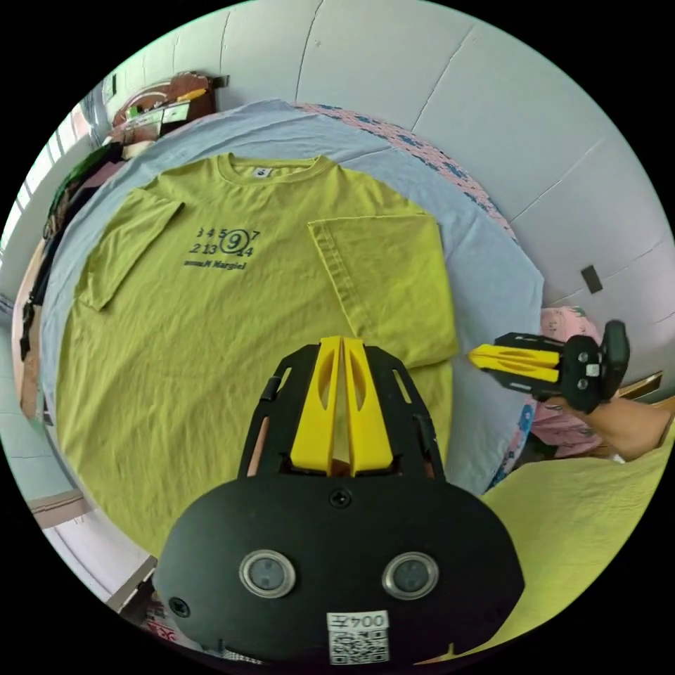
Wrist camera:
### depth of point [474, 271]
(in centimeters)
40.7 cm

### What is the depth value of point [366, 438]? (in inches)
2.7 in

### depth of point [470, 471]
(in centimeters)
28.5 cm

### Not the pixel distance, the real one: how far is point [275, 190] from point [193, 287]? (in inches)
10.6 in

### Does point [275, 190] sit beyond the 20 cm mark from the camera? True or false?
True

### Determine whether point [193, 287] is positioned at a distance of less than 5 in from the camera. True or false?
False

